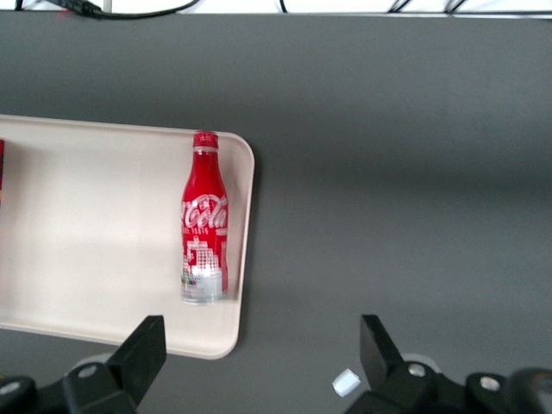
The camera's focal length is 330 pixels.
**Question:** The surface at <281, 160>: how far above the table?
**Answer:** about 0.0 centimetres

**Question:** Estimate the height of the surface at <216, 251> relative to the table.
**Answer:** about 3.6 centimetres

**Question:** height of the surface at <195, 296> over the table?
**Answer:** about 4.0 centimetres

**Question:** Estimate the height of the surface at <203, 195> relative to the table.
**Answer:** about 4.5 centimetres

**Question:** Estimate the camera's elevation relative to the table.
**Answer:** about 39.7 centimetres

